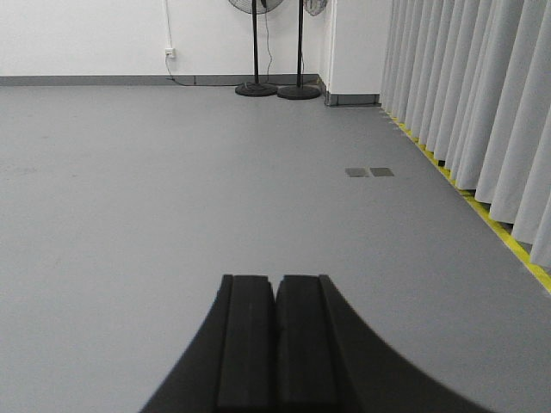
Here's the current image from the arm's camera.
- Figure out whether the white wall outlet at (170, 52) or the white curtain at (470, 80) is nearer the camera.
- The white curtain
